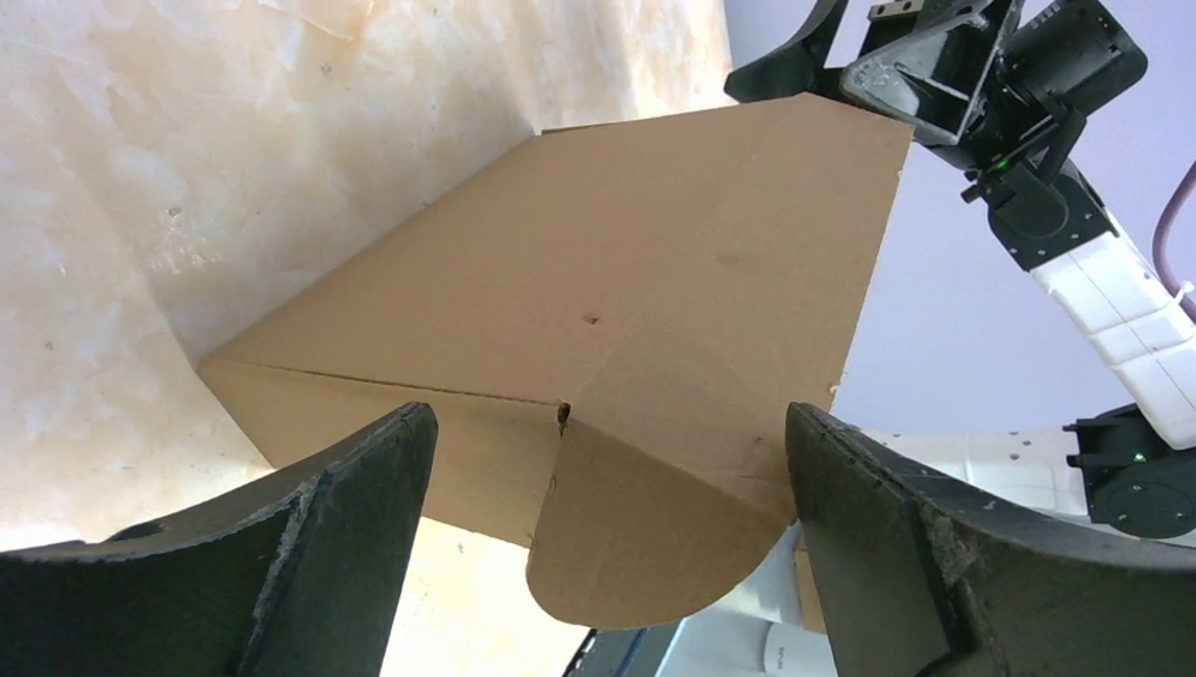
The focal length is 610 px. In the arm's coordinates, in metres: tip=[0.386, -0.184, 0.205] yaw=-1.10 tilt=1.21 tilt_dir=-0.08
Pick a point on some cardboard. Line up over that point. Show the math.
Cardboard: pixel (608, 303)
Going straight down, the gripper lands at: (603, 417)
Offset right in the image: about 0.031 m
Offset up in the image: about 0.032 m
Image right, in the arm's axes = (cos(yaw), sin(yaw)) = (cos(-1.10), sin(-1.10)) = (0.454, -0.891)
Image up, in the arm's axes = (-sin(yaw), cos(yaw)) = (0.891, 0.454)
Move = offset right * image right + offset up * image up = 0.031 * (0.454, -0.891) + 0.032 * (0.891, 0.454) = (0.043, -0.013) m
Goal = tip + move = (0.386, -0.184) + (0.043, -0.013) = (0.429, -0.197) m
Distance to move = sqrt(0.043^2 + (-0.013)^2) = 0.045 m
Lined up already (within 0.02 m)? 0.045 >= 0.02, so no
